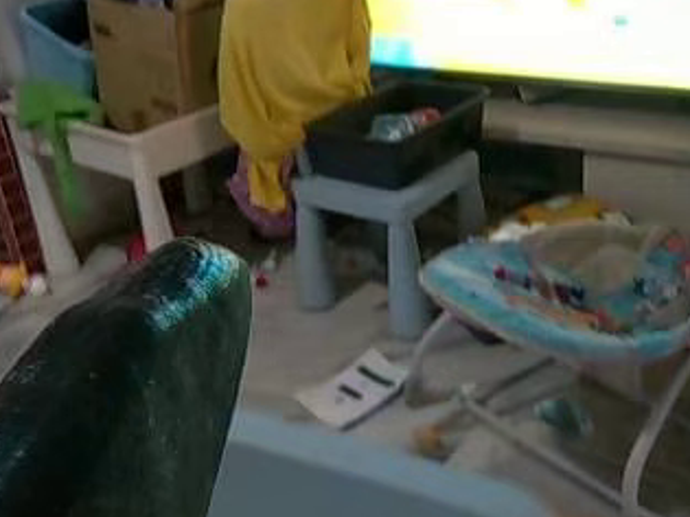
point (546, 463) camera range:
4 ft
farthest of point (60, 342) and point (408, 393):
point (408, 393)
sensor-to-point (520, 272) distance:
4 ft
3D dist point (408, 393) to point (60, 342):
4 ft
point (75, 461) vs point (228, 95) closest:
point (75, 461)
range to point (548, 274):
4 ft
